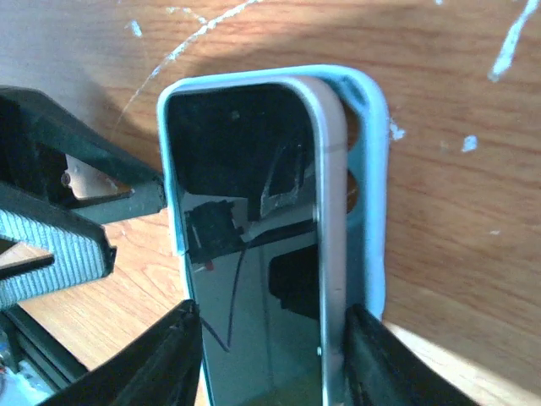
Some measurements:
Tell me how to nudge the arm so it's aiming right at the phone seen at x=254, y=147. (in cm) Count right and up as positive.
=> -0.6, 4.4
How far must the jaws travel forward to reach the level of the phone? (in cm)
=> 1.9
